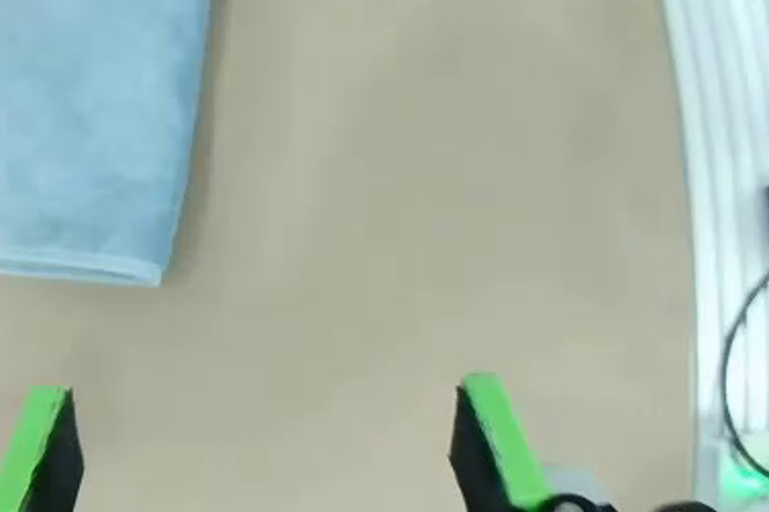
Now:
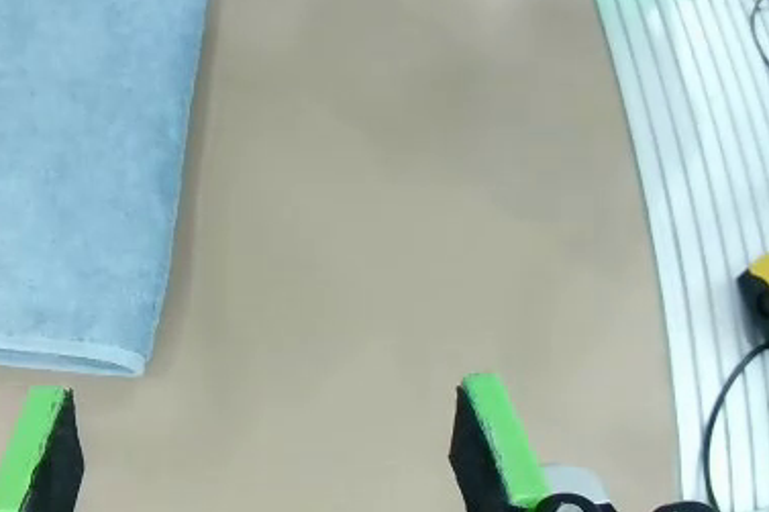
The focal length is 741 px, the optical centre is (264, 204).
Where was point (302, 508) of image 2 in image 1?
[319, 420]
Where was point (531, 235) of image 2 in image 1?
[561, 144]
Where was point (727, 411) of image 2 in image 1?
[747, 324]
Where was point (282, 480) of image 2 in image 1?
[299, 391]
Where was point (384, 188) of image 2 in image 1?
[411, 90]
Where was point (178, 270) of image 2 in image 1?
[197, 175]
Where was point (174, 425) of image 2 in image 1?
[192, 334]
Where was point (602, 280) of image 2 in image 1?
[631, 194]
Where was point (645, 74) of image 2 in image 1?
out of view
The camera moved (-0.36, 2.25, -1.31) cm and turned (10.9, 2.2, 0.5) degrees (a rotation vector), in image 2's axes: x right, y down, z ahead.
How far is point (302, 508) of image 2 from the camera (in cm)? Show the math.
Match in image 1: (319, 420)
Lens distortion: too large to triangulate
Depth by eye ≈ 34.7 cm
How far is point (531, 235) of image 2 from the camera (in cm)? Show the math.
Match in image 1: (561, 144)
Lens distortion: too large to triangulate
Depth by eye ≈ 42.1 cm
